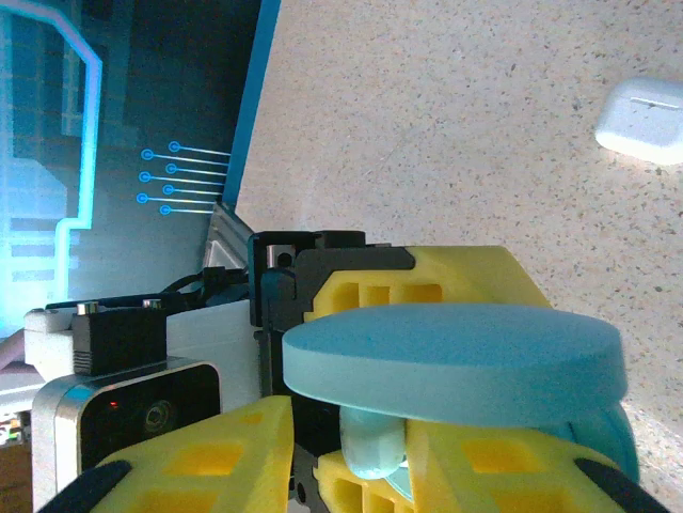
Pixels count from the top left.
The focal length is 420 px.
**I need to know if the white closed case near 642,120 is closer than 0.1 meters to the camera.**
no

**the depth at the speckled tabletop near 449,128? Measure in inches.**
I'd estimate 14.9 inches.

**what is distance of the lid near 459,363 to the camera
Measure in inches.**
Estimated at 2.2 inches.

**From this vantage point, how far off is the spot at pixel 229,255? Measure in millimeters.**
Roughly 723 millimeters.

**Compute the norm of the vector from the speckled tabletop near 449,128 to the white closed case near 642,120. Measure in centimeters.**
It's about 15.8 centimeters.

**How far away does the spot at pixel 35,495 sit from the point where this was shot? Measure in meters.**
0.098 meters from the camera.

